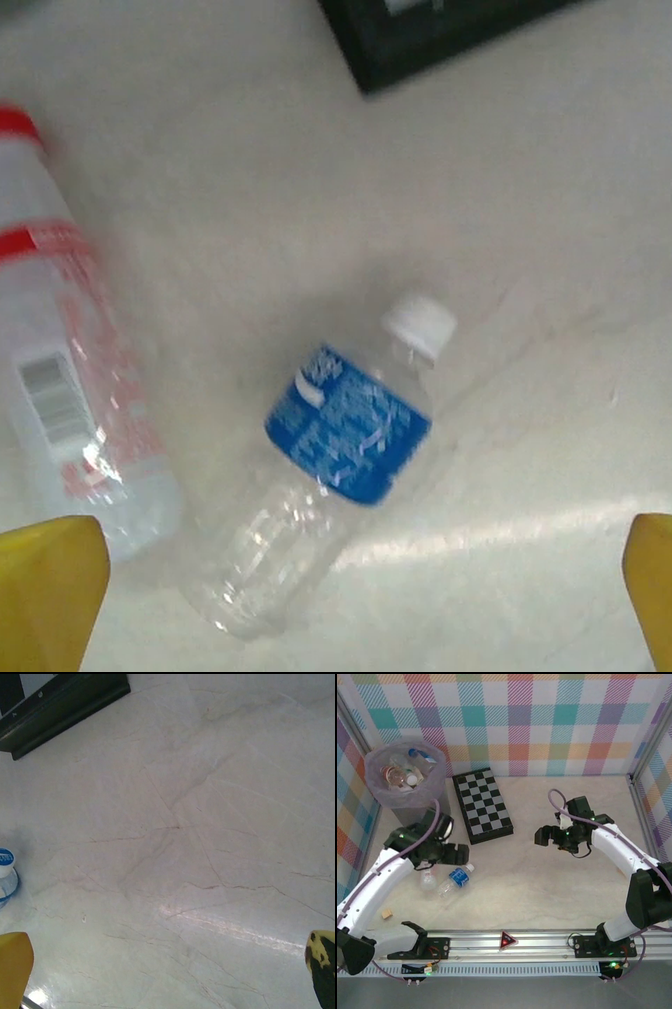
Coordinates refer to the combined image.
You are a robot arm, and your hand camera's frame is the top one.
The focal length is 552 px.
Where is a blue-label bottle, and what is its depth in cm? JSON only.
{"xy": [340, 448], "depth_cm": 21.7}
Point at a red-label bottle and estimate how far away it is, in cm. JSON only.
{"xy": [61, 378], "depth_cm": 21.9}
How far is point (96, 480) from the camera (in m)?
0.216
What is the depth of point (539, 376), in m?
0.287
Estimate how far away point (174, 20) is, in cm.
27.0
